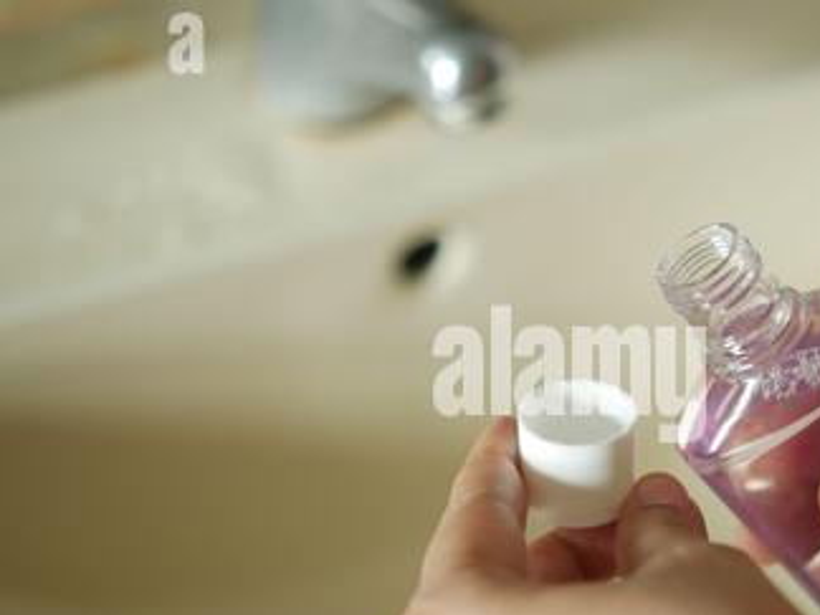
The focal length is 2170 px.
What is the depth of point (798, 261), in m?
0.63
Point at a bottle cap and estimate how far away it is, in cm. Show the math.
Pixel: (578, 451)
Edges: (575, 380), (578, 527)
Size in the image = √((578 − 575)² + (527 − 380)²) = 147 px
True size ≈ 3.2 cm
Depth = focal length × true size ÷ size in the image = 2170 × 3.2 ÷ 147 = 47.2 cm
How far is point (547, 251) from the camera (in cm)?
61.4
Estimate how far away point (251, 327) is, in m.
0.59
